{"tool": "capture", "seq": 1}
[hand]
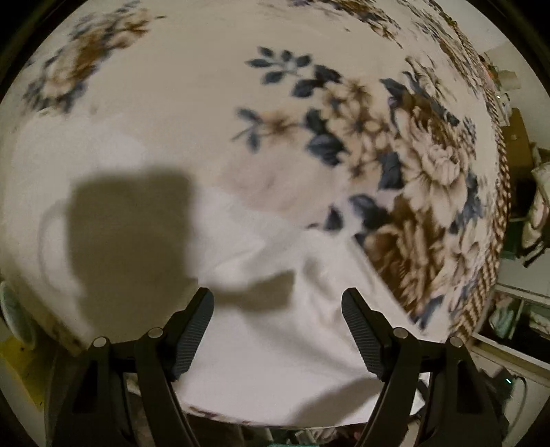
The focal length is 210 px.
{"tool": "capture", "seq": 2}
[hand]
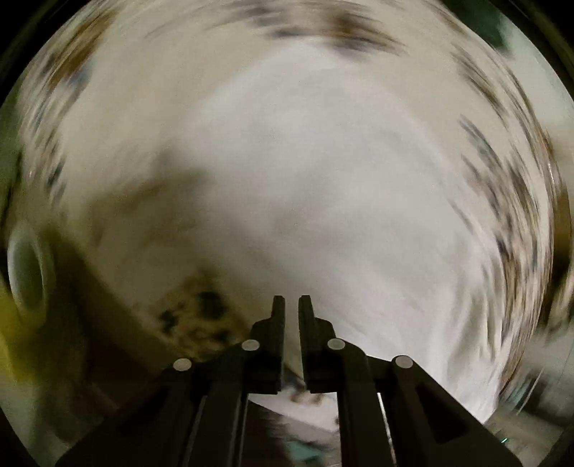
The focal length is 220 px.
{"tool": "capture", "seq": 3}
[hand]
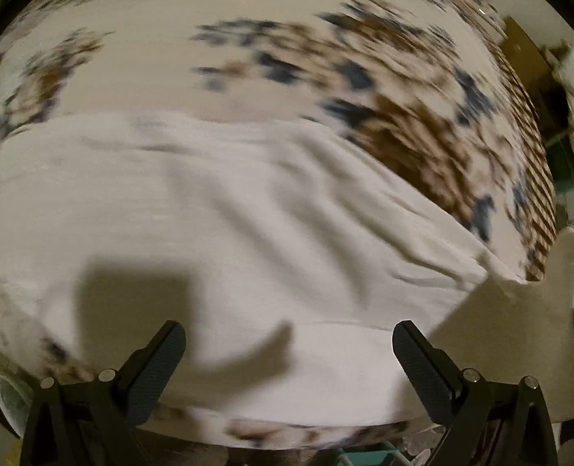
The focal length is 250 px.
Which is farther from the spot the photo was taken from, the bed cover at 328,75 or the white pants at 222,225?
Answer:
The bed cover
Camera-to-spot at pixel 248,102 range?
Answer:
18.5 cm
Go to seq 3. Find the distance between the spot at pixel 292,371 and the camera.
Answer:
17.4 cm
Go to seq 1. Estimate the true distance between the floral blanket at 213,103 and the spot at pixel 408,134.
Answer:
19.9 cm
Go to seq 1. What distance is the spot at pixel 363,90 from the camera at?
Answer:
16.3 cm
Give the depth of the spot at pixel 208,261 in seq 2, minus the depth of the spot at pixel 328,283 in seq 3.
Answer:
-3.5 cm
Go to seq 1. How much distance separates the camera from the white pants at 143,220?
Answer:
12.9 cm
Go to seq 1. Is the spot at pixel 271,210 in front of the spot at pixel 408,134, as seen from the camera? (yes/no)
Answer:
Yes
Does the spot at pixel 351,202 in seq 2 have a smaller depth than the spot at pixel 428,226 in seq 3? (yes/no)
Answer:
Yes
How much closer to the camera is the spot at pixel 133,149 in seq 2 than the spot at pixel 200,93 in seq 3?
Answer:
4.9 cm
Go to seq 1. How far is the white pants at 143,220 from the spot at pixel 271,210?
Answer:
9.5 cm
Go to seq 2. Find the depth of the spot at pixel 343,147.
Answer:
15.4 cm
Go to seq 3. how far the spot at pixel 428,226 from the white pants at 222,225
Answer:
17.5 cm
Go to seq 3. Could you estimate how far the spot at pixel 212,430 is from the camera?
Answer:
16.0 cm
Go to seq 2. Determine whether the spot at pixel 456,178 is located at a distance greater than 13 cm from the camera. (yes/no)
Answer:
Yes
